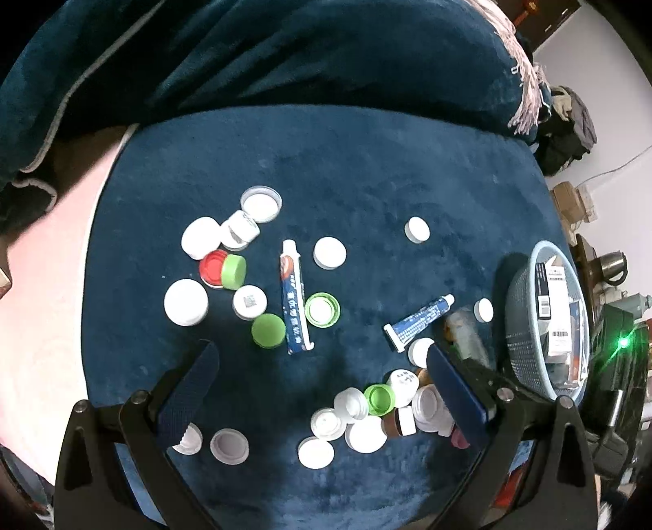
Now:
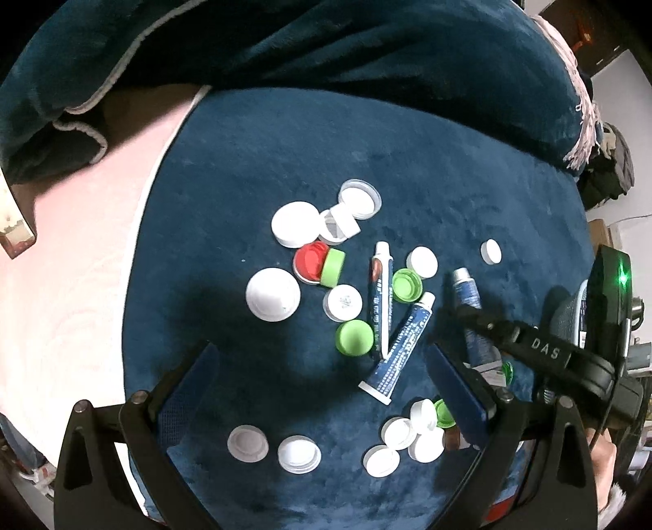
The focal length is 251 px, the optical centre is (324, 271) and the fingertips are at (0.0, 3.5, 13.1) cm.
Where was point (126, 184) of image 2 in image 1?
[74, 226]
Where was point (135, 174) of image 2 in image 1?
[80, 217]
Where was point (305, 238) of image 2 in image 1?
[207, 249]
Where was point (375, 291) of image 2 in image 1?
[289, 287]
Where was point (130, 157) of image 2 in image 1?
[75, 202]
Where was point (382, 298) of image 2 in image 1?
[297, 292]
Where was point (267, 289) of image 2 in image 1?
[180, 298]
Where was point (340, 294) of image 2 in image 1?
[243, 295]
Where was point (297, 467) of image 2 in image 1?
[229, 459]
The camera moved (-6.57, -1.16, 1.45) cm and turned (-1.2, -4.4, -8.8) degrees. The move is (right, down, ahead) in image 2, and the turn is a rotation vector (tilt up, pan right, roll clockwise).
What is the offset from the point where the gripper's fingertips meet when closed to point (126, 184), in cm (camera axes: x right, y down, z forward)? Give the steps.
In image 1: (74, 226)
Lens distortion: too large to triangulate
Depth by eye ~ 17.6 cm
Right of the camera ~ -19.2 cm
Down from the camera ~ -8.5 cm
From the fingertips = (right, down, depth) - fingertips = (-19.2, -8.5, 17.6) - (0.0, 3.5, 13.1) = (-19.2, -12.0, 4.5) cm
Would closing now pinch that exact spot? no
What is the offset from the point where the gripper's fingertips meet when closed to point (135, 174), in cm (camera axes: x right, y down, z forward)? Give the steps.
In image 1: (80, 217)
Lens distortion: too large to triangulate
Depth by eye ~ 18.0 cm
Right of the camera ~ -18.6 cm
Down from the camera ~ -9.5 cm
From the fingertips = (right, down, depth) - fingertips = (-18.6, -9.5, 18.0) - (0.0, 3.5, 13.1) = (-18.6, -13.0, 4.9) cm
Would closing now pinch that exact spot? no
